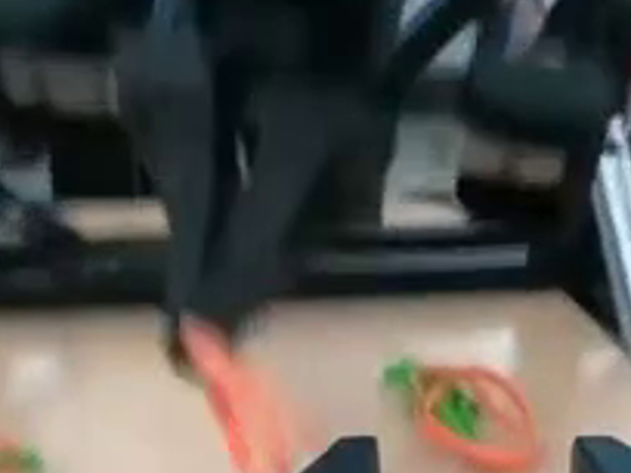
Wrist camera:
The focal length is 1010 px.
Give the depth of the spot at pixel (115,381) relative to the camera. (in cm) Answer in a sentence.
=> That's 47.6 cm.
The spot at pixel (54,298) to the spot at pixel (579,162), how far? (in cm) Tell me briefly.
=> About 34.9 cm, straight-line.
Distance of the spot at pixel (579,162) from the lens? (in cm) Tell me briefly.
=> Looks like 26.8 cm.
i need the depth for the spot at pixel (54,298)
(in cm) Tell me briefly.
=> 54.2 cm.
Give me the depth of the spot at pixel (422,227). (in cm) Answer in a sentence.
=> The depth is 63.0 cm.
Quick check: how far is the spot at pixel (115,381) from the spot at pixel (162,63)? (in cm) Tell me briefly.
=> Around 24.1 cm.
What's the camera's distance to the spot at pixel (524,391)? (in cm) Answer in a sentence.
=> It's about 47.6 cm away.
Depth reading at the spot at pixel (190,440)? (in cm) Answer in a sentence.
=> The spot at pixel (190,440) sits about 42.6 cm away.
